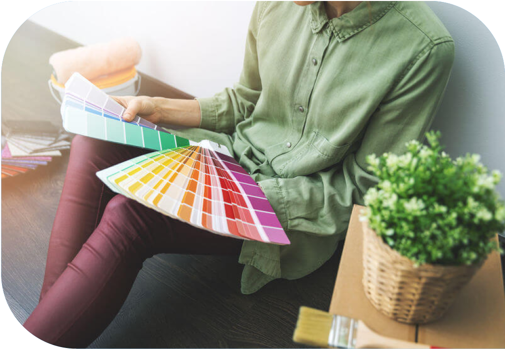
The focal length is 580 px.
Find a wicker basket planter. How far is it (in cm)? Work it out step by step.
Pixel: (408, 282)
Endpoints: (363, 265), (452, 299)
Apparent size = sqrt((452 - 363)**2 + (299 - 265)**2) = 95 px
Physical size ~ 11.0 cm
Depth = focal length * physical size / apparent size = 580 * 11.0 / 95 = 67.2 cm
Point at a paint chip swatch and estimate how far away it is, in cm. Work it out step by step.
Pixel: (174, 170)
Endpoints: (63, 101), (287, 243)
Apparent size = sqrt((287 - 63)**2 + (243 - 101)**2) = 265 px
Physical size ~ 39.5 cm
Depth = focal length * physical size / apparent size = 580 * 39.5 / 265 = 86.5 cm
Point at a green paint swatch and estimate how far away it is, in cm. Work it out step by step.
Pixel: (119, 131)
Endpoints: (63, 118), (189, 144)
Apparent size = sqrt((189 - 63)**2 + (144 - 118)**2) = 129 px
Physical size ~ 19.8 cm
Depth = focal length * physical size / apparent size = 580 * 19.8 / 129 = 89.0 cm
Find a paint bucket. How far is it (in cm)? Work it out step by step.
Pixel: (105, 84)
Endpoints: (49, 88), (139, 81)
Apparent size = sqrt((139 - 49)**2 + (88 - 81)**2) = 90 px
Physical size ~ 24.3 cm
Depth = focal length * physical size / apparent size = 580 * 24.3 / 90 = 156.6 cm
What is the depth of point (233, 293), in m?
1.14
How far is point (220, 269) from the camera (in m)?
1.19
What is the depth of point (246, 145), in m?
1.09
